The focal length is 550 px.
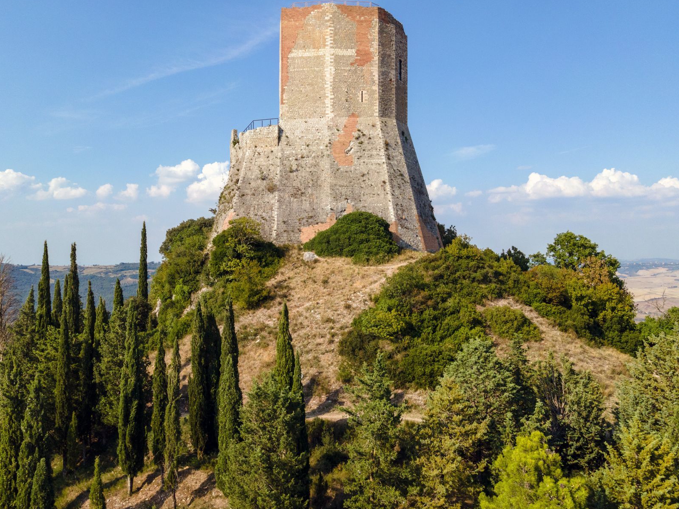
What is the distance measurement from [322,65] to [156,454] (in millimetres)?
27458

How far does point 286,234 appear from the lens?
35890mm

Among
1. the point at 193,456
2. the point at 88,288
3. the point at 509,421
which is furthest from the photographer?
the point at 88,288

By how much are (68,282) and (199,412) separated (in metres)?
15.8

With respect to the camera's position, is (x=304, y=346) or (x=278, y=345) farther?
(x=304, y=346)

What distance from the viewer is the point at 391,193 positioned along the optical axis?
36.7 meters

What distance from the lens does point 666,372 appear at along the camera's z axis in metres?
20.5

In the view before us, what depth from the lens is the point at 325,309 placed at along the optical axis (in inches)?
1177

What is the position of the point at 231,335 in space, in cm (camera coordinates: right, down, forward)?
(-451, 338, 2256)

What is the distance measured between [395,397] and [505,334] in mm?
6463

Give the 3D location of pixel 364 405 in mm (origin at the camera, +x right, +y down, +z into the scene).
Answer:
(798, 4902, 17742)

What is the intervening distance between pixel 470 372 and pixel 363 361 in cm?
749

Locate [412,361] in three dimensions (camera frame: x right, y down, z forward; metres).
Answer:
(3.39, 4.98, 25.49)

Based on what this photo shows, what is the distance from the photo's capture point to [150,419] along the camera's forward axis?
2318cm

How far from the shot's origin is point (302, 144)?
124ft

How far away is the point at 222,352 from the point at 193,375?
1.64 meters

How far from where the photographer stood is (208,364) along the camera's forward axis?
23.2 metres

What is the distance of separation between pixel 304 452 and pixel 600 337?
1776 cm

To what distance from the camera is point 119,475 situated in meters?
22.5

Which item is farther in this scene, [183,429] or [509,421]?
[183,429]

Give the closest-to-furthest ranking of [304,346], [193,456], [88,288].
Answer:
1. [193,456]
2. [304,346]
3. [88,288]

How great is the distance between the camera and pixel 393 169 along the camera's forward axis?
37.5m
